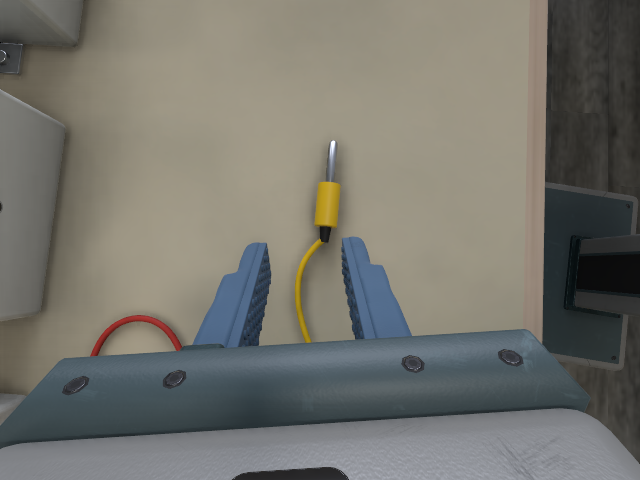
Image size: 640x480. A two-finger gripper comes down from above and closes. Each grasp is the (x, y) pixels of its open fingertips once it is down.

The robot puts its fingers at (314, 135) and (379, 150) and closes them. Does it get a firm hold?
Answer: No

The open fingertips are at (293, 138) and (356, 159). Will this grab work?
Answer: No

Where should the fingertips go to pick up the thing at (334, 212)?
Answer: [[291, 213], [356, 232]]

